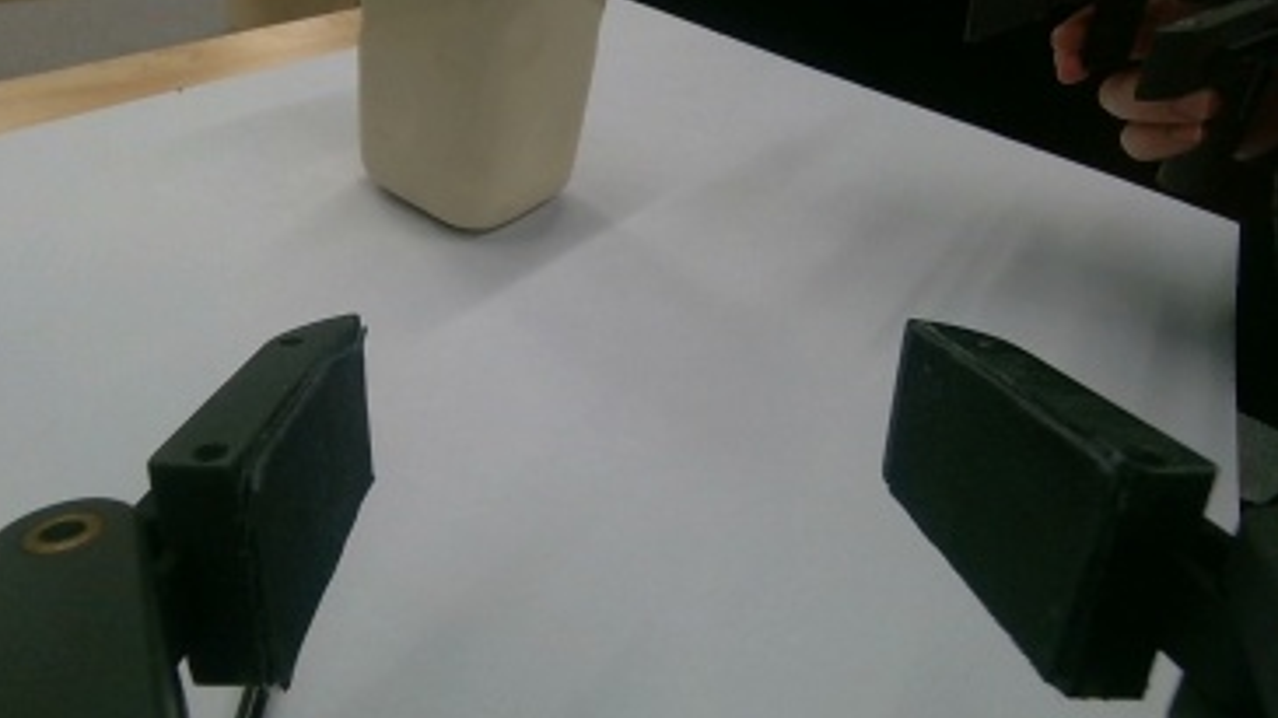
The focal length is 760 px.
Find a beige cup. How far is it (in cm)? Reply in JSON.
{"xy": [484, 5], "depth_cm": 27.1}
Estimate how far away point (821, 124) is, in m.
0.491
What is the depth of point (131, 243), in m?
0.300
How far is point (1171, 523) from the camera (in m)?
0.067
